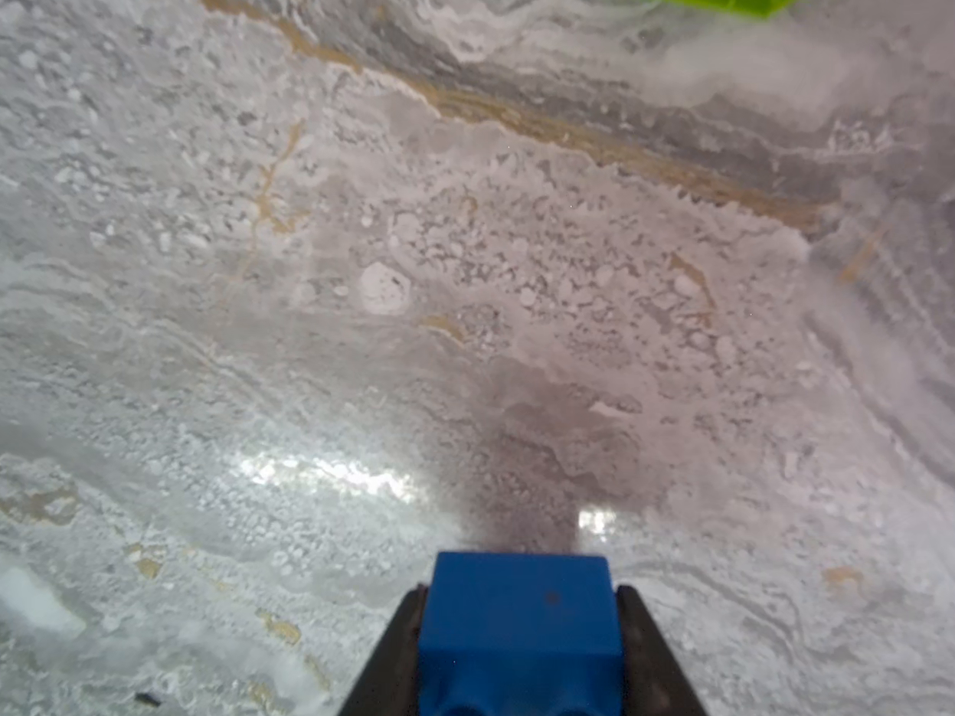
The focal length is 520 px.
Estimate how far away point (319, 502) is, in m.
0.12
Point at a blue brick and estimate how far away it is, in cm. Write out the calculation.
Pixel: (520, 626)
Opposite edges: (420, 672), (622, 672)
Span in pixels = 622 - 420 = 202 px
Real span: about 3.0 cm
Distance = focal length * real span / span in pixels = 520 * 3.0 / 202 = 7.7 cm
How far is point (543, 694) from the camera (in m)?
0.07
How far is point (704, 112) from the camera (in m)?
0.10
